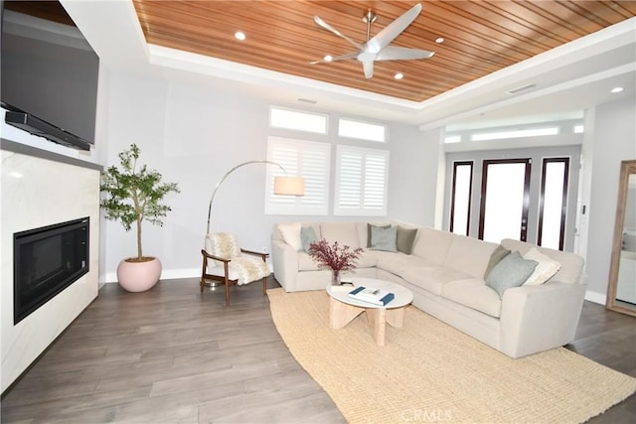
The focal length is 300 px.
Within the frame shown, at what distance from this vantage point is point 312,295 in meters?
4.25

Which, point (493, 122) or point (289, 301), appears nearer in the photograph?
point (289, 301)

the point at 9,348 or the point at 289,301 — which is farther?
the point at 289,301

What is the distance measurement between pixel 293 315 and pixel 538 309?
246 centimetres

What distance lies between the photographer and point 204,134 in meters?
4.89

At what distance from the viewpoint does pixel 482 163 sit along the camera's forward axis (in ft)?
25.6

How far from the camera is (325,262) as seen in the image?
3.35 metres

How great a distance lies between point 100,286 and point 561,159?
29.7 feet

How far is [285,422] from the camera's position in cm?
188

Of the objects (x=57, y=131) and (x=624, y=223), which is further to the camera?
(x=624, y=223)

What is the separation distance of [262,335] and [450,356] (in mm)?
1805

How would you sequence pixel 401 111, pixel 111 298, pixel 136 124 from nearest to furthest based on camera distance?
pixel 111 298 < pixel 136 124 < pixel 401 111

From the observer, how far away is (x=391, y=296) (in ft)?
9.89

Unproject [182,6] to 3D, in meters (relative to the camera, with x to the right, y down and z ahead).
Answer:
(-1.38, -2.09, 3.03)

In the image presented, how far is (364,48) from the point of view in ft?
9.39

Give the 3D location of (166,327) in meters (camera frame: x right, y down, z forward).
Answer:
(-1.58, 1.20, 3.11)

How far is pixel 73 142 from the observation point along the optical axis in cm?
296

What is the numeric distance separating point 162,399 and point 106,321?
163cm

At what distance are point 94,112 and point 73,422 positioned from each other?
2.95m

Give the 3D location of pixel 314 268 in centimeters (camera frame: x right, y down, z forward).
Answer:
(-5, 84, 442)

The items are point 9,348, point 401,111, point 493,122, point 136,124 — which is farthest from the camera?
point 493,122

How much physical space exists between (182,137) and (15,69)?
9.24ft

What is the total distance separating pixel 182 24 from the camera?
335 cm
